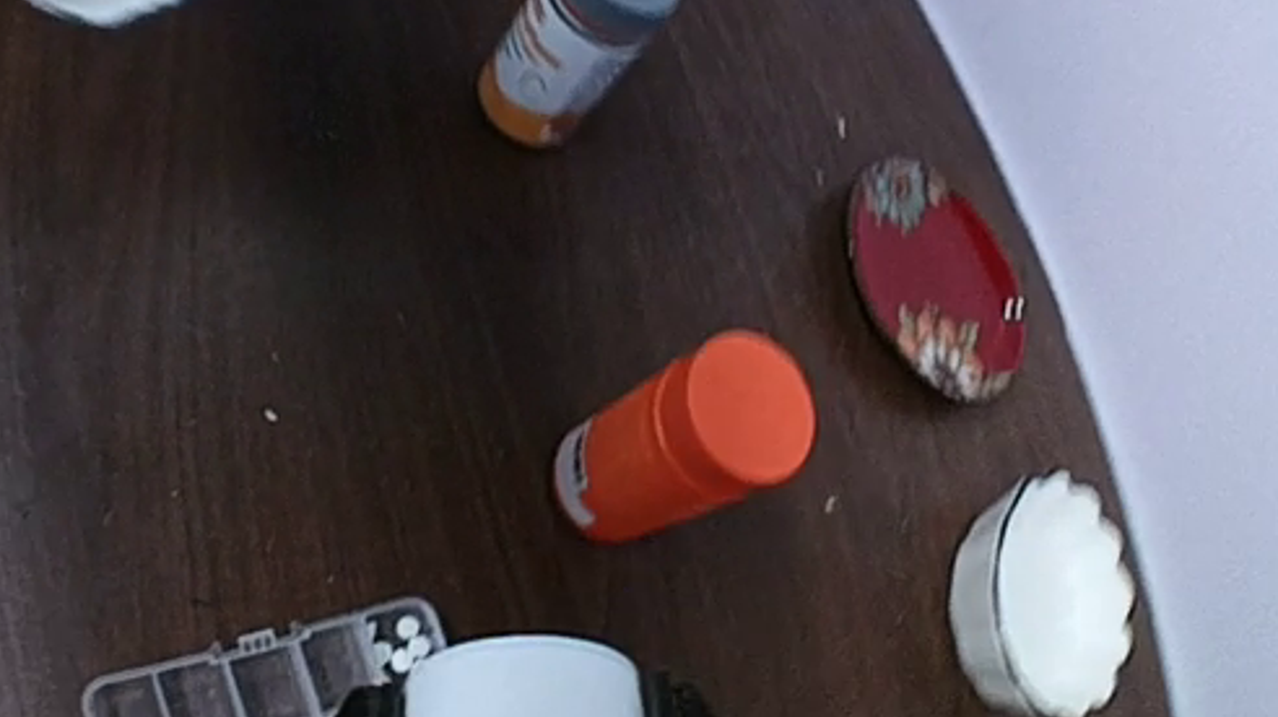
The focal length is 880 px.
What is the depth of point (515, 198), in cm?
41.3
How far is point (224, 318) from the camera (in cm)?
33.2
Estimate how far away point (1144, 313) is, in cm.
52.2
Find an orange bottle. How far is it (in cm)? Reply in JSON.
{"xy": [720, 427], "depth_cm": 26.8}
